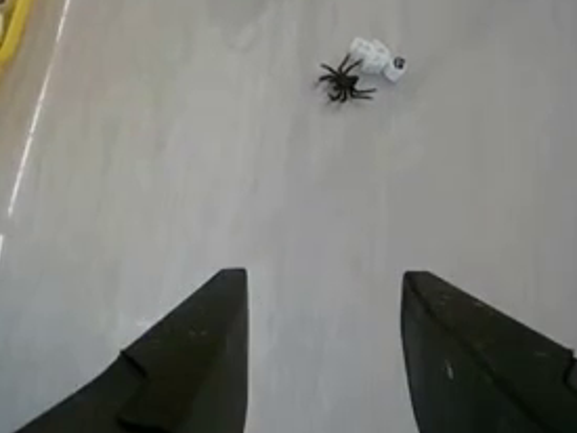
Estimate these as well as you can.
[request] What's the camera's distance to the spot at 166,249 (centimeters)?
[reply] 31.7 cm.
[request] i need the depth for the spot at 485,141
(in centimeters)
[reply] 40.0 cm.
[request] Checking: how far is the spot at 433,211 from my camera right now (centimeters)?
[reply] 37.3 cm.
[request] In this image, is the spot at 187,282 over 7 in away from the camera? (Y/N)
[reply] Y.
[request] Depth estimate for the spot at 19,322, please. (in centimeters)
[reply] 28.5 cm.
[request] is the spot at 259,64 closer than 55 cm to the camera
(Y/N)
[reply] Y.
